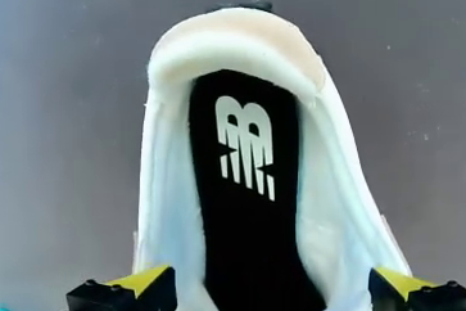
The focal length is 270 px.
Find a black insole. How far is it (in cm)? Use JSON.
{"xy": [244, 129], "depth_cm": 14.3}
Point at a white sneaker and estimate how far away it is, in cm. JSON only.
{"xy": [258, 210], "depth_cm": 15.5}
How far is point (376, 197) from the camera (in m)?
0.191
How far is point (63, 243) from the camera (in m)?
0.223
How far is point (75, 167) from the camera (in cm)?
20.3
